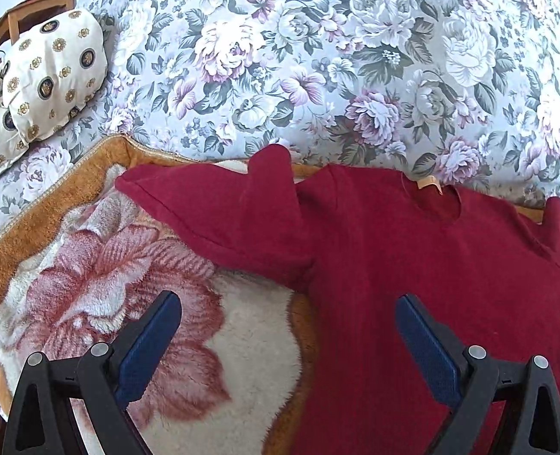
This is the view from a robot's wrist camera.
Operator: What's the camera's distance to the spot at x=358, y=331 in mm?
Robot: 188
Operator: Locate a floral bedcover with one point. Not visible? Then just say "none".
Robot: x=334, y=51
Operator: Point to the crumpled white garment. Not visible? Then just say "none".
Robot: none
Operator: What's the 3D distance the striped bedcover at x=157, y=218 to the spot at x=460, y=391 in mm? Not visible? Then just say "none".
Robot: none
Operator: Judge whether the spot at x=239, y=47 lies more than 200 millimeters away from the camera. (yes/no)
Robot: Yes
Operator: the depth at the tan label in mm? Not visible? Then just say "none".
Robot: 337
Operator: Locate a fleece blanket and estimate the distance from the camera (mm). Not visible? Then just say "none".
Robot: x=89, y=288, 221 millimeters
